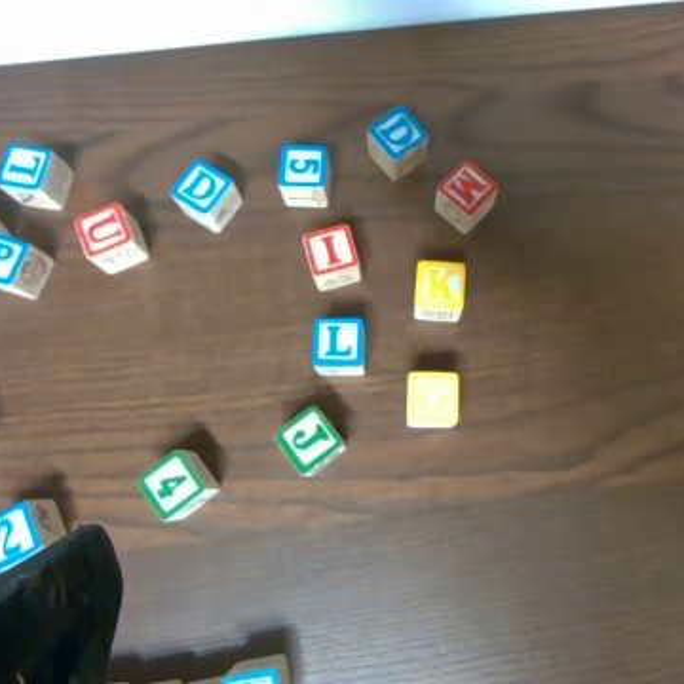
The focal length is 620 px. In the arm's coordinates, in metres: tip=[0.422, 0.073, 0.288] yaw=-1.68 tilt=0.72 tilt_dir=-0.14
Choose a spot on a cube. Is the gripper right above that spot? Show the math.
Cube: at (35, 173)
Going straight down, the gripper lands at: (401, 535)
Error right in the image ≈ -0.239 m
Error up in the image ≈ 0.221 m
Image right, in the arm's axes = (cos(yaw), sin(yaw)) = (cos(-1.68), sin(-1.68)) = (-0.109, -0.994)
Image up, in the arm's axes = (-sin(yaw), cos(yaw)) = (0.994, -0.109)
Move = error right × image right + error up × image up = -0.239 × (-0.109, -0.994) + 0.221 × (0.994, -0.109) = (0.246, 0.213) m
Target = tip + move = (0.422, 0.073) + (0.246, 0.213) = (0.668, 0.286) m
Length of the move = √(0.246² + 0.213²) = 0.325 m
Lined up (within 0.02 m)? 0.325 ≥ 0.02, so no
